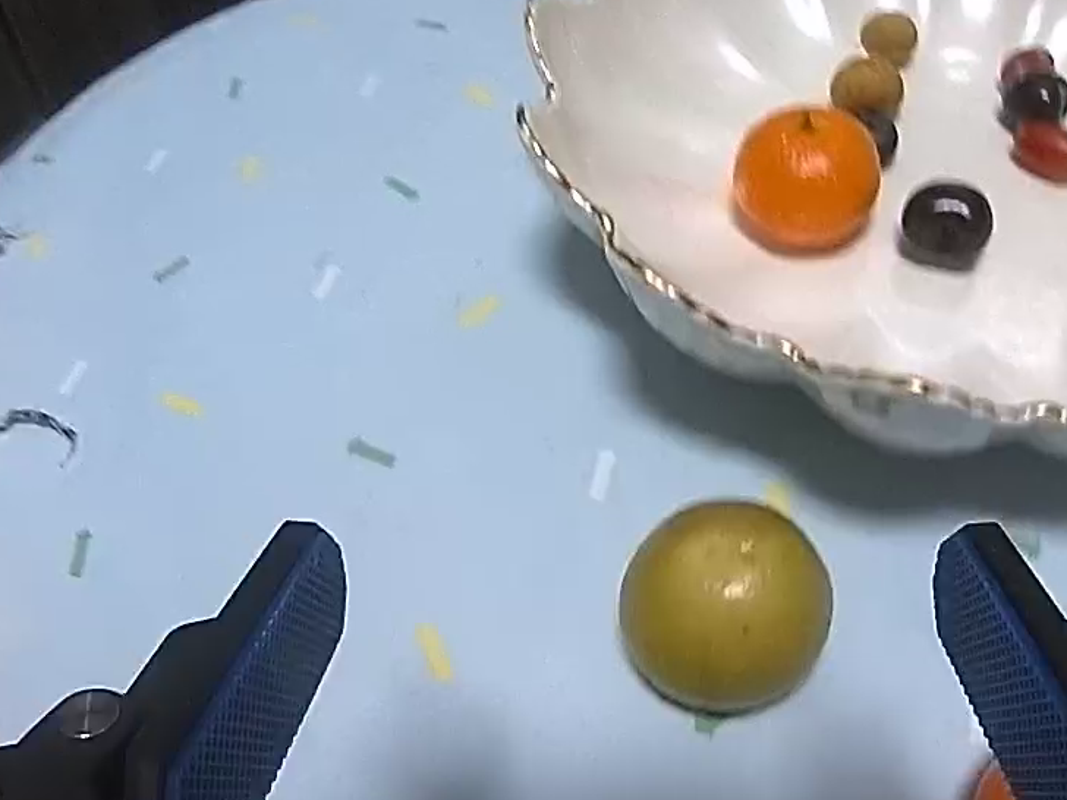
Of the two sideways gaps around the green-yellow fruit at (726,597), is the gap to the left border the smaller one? no
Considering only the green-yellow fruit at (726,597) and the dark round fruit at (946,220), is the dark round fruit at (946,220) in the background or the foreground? the background
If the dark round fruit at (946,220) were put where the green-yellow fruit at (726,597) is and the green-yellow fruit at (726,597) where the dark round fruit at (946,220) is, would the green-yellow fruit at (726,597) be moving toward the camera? no
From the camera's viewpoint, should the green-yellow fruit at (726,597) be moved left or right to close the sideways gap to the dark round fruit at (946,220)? right
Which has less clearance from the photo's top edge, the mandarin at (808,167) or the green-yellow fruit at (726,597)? the mandarin
